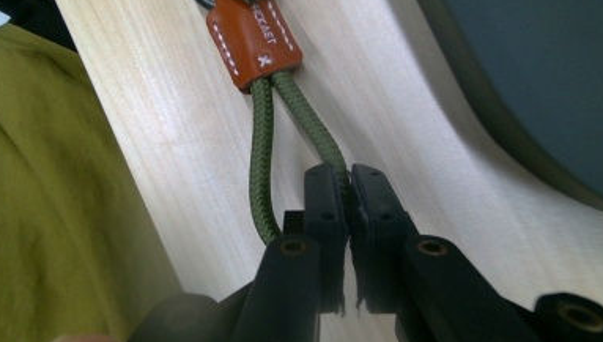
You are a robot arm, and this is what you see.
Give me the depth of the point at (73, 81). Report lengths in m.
0.218 m.

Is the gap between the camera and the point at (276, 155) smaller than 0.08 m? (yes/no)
No.

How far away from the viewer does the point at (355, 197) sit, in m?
0.091 m.

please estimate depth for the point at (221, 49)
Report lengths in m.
0.128 m.

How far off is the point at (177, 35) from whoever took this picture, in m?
0.140 m.

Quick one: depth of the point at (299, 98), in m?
0.115 m.

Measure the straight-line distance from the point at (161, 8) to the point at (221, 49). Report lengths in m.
0.037 m.

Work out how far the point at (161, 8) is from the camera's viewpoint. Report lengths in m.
0.141 m.

